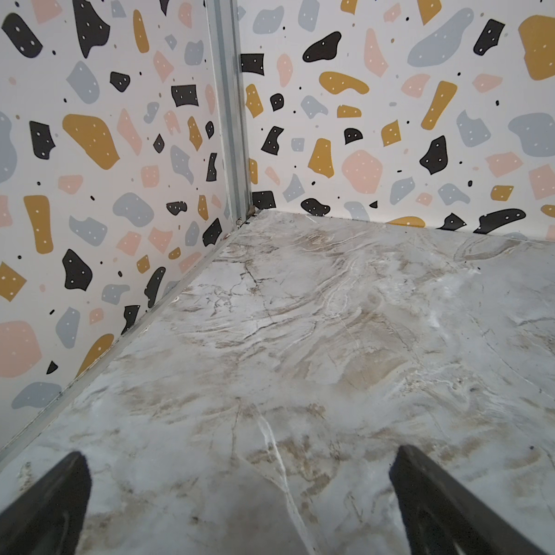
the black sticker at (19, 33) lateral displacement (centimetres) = 17.4 left
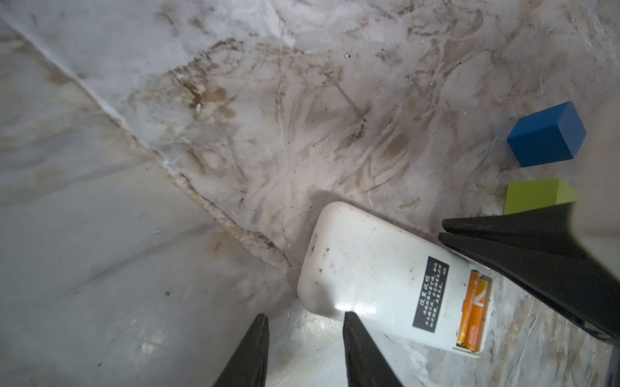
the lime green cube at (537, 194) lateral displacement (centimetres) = 17.2 right
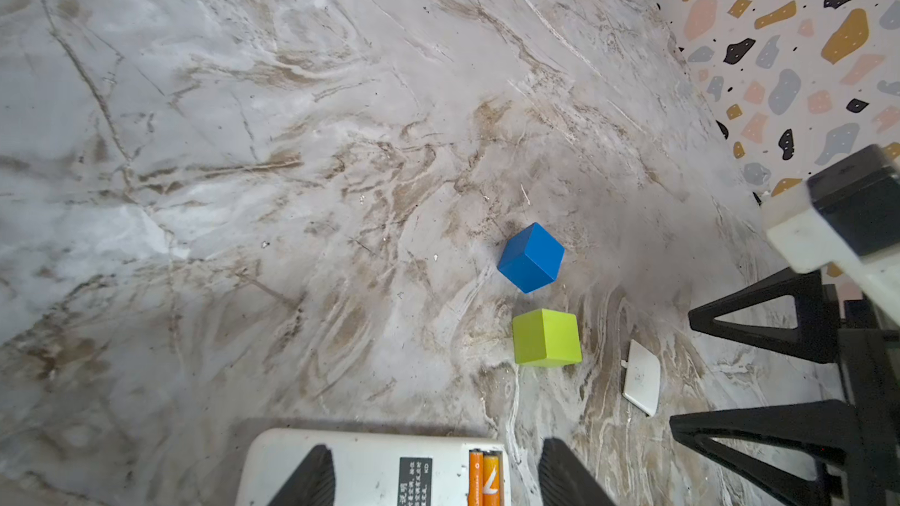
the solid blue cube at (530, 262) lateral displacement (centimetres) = 6.6 right
